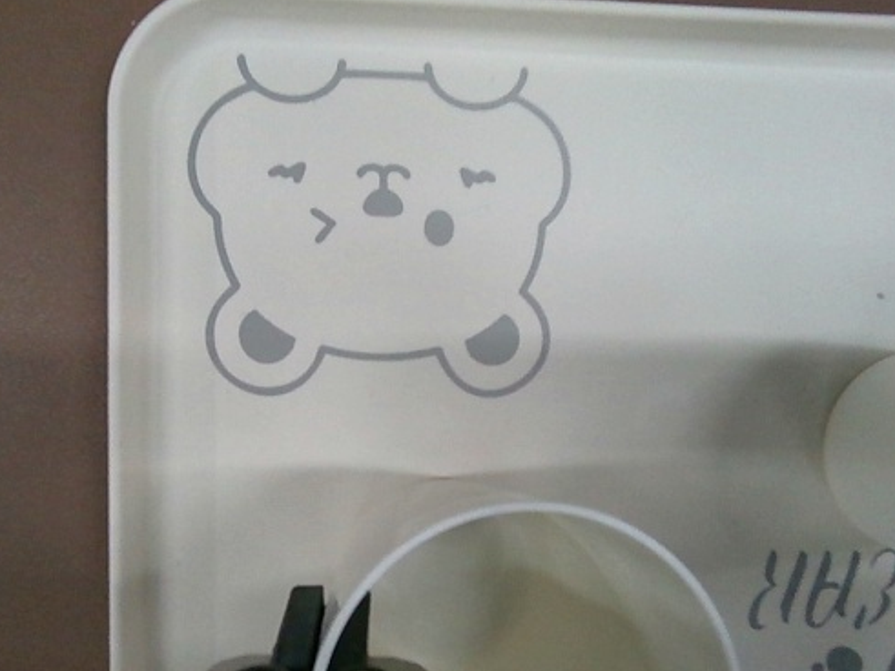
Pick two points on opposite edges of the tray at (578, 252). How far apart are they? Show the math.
Real size: about 20.3 cm
Opposite edges: (110, 397), (835, 397)
Size in pixels = 835 - 110 = 725 px
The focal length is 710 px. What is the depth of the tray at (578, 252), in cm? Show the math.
Depth = focal length * real size / size in pixels = 710 * 20.3 / 725 = 19.9 cm
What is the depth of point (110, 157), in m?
0.175
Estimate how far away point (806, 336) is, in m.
0.202
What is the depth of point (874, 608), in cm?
20.8
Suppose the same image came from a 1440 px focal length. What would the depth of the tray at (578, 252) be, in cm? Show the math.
Depth = focal length * real size / size in pixels = 1440 * 20.3 / 725 = 40.3 cm
